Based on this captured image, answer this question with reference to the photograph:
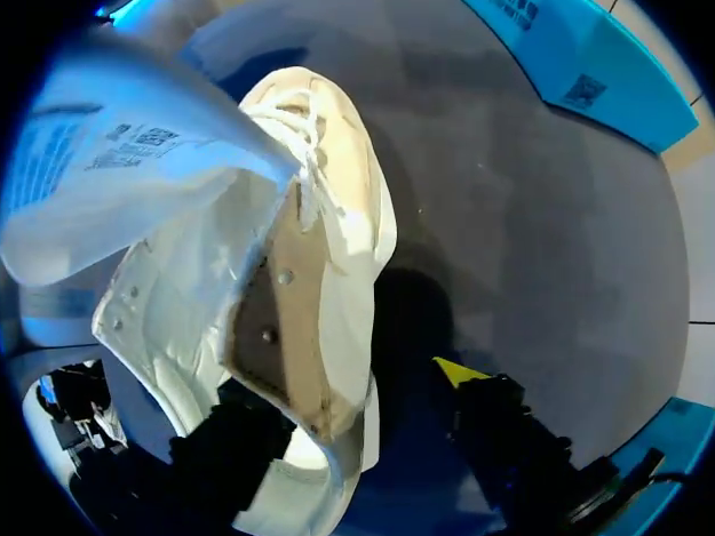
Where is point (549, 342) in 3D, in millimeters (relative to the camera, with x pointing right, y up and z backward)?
(138, -54, -127)

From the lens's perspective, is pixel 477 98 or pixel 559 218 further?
pixel 477 98

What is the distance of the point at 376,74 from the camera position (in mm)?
172

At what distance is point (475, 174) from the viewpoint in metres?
0.149

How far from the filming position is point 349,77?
0.575 ft

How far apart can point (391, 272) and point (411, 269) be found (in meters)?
0.012

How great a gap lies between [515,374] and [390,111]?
0.221 meters

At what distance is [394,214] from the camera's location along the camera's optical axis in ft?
0.502

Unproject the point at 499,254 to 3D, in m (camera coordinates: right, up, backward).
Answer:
(0.094, 0.010, -0.141)

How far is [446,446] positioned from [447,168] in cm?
20.2

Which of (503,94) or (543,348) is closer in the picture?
(543,348)

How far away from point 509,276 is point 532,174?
0.088 metres

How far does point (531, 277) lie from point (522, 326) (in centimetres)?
3.5

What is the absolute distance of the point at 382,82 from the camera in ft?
0.556

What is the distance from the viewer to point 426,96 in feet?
0.531

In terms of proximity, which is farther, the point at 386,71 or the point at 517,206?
the point at 386,71

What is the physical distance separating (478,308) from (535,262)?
0.185ft

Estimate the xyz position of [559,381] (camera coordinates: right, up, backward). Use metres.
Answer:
(0.155, -0.088, -0.121)

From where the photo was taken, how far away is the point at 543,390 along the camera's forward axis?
0.123 m

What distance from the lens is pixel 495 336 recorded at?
0.443 feet

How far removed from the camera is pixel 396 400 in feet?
0.460
